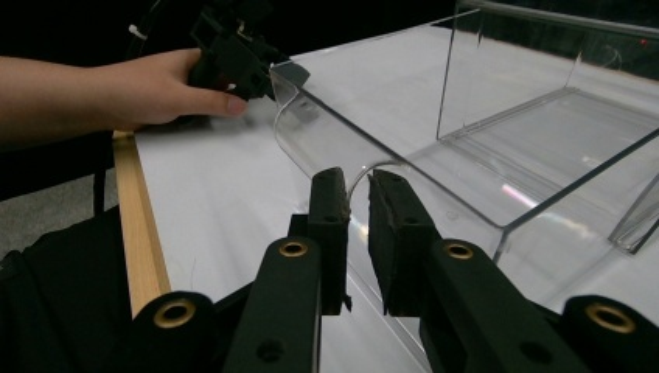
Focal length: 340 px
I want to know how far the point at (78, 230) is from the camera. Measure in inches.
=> About 11.5 in from the camera.
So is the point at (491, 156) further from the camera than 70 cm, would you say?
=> Nope.
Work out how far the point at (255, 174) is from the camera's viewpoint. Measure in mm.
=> Roughly 275 mm.
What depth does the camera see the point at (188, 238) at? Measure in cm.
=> The depth is 22.4 cm.
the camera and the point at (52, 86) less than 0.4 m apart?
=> Yep.
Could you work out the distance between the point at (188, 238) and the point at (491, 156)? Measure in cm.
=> That's roughly 23.9 cm.
